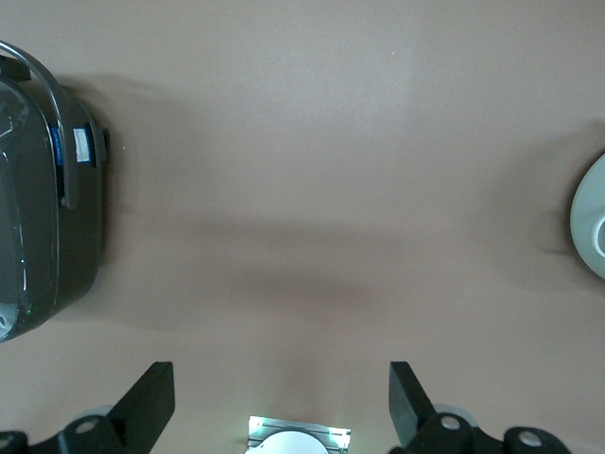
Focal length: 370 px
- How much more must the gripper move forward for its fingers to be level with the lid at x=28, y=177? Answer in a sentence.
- Counting only the direction the gripper points, the lid at x=28, y=177 is ahead of the jaw tips by 26.7 cm.
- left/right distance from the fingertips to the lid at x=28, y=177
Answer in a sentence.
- The left-right offset of the lid at x=28, y=177 with respect to the end effector is 31.2 cm to the left.
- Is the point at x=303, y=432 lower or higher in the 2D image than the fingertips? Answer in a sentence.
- In the 2D image, the point at x=303, y=432 appears lower than the fingertips.
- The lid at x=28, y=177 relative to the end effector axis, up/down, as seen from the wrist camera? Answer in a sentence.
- The vertical component of the lid at x=28, y=177's offset from the gripper axis, in the wrist image, is 10.2 cm up.
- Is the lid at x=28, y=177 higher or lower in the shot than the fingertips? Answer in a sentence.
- The lid at x=28, y=177 is higher in the shot.
